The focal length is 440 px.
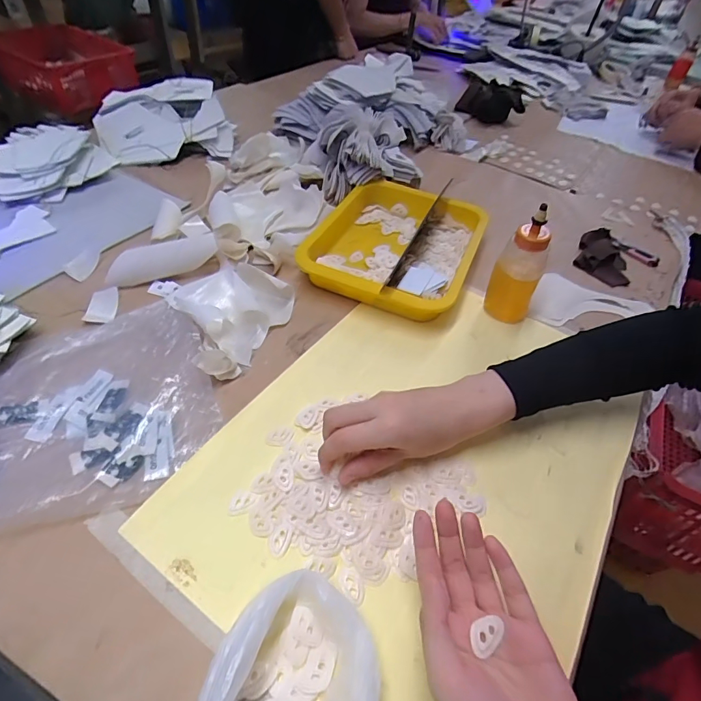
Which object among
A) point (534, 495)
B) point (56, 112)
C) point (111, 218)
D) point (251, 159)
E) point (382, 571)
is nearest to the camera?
point (382, 571)

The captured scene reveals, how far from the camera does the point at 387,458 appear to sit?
0.351 metres

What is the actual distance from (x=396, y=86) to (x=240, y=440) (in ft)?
2.346

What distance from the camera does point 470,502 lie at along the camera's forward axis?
36.0 cm

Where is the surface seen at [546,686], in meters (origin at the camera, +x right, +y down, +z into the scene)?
(0.108, 0.184, 0.239)

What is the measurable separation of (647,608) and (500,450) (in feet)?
0.824

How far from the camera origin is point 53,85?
5.467 feet

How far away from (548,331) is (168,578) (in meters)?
0.451

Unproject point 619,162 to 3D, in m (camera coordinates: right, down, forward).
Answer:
(0.579, -0.404, 0.936)

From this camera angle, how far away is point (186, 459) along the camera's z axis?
0.365 m

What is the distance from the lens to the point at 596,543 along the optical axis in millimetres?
343

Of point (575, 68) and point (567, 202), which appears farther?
point (575, 68)

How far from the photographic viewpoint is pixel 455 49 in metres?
1.435

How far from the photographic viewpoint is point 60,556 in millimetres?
314

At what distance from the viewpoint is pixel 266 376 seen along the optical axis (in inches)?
17.14

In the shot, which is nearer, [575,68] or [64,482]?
[64,482]

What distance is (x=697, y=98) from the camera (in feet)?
3.200

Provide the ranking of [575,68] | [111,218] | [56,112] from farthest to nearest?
[56,112], [575,68], [111,218]

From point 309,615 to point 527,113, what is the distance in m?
1.208

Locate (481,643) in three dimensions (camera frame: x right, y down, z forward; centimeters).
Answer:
(7.8, 17.5, 26.0)

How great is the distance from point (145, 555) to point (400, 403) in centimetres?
22.0

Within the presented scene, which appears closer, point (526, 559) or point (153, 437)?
point (526, 559)

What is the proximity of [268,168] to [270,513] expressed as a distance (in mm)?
540
